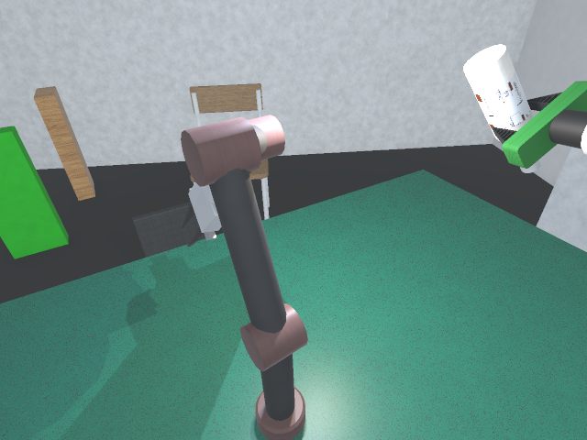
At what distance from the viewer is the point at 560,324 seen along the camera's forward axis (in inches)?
26.45

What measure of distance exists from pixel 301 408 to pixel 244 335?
0.604 feet

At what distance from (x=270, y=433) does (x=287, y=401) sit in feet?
0.200

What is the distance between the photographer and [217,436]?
522 millimetres

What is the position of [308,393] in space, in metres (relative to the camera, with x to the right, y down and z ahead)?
(0.025, 0.287, 0.573)

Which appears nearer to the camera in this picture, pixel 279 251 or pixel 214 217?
pixel 214 217

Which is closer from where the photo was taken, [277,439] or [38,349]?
[277,439]

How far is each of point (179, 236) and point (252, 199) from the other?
4.674ft

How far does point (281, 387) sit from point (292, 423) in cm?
8.7

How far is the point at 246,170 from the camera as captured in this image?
362mm

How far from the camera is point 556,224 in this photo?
65.52 inches

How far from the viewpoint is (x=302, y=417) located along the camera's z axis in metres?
0.511

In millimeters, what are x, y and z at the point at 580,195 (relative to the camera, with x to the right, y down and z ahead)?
(1272, -108, 1540)

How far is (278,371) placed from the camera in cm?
43.6

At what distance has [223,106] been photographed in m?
2.101

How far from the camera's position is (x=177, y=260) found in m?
0.860

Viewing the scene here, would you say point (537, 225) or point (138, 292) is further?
point (537, 225)
